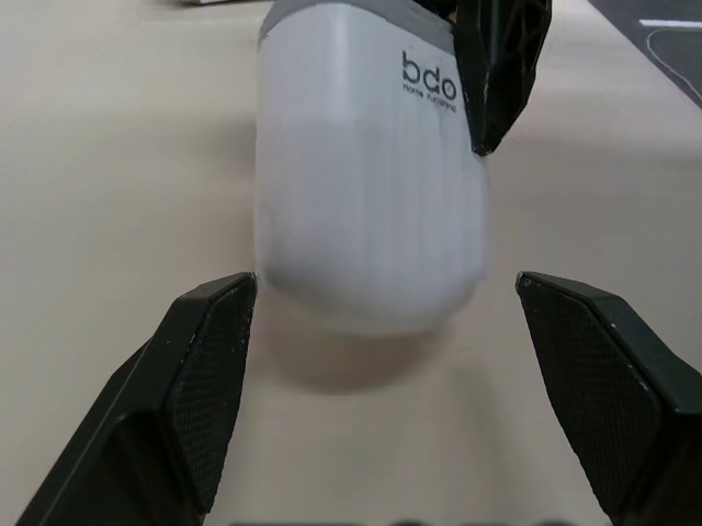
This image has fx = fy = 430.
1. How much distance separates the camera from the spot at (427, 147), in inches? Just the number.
4.0
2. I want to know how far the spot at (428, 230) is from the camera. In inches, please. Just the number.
3.9
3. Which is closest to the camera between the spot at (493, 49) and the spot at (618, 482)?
spot at (618, 482)
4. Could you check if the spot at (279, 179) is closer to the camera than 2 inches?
no
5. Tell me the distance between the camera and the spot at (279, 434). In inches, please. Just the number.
3.8
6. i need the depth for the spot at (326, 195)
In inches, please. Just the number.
3.6
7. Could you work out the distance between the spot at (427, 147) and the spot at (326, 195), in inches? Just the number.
1.1
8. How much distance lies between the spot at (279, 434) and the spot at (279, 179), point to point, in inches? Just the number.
2.3
